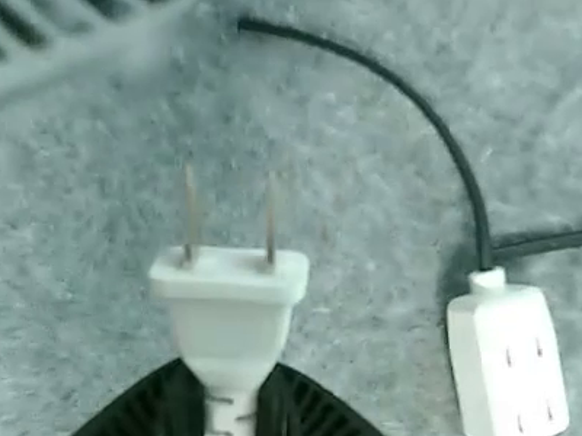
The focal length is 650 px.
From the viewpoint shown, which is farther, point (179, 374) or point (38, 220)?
point (38, 220)

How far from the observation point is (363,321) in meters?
0.223

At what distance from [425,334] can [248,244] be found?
0.068 m

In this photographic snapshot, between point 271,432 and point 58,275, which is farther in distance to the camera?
point 58,275

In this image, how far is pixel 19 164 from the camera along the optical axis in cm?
21.9

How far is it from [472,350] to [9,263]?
6.04 inches

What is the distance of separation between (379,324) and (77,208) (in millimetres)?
109

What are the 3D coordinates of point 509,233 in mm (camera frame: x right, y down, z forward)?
(74, 5, 223)

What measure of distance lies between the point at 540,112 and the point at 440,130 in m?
0.035

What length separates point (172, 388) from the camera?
115 mm

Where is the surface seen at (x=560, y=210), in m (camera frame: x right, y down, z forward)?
(0.091, -0.003, 0.224)

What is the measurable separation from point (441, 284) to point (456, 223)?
0.070 ft

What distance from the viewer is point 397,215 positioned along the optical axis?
0.731 ft

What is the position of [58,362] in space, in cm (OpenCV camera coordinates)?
(-7.8, 4.9, 21.8)

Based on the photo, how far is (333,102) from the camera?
0.222 m

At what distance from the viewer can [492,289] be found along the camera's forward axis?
0.208 metres

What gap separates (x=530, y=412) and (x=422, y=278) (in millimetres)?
54

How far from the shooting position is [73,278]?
219mm

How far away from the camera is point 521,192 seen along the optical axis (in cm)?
22.3

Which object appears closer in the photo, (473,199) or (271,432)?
(271,432)

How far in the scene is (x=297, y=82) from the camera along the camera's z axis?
0.221 meters
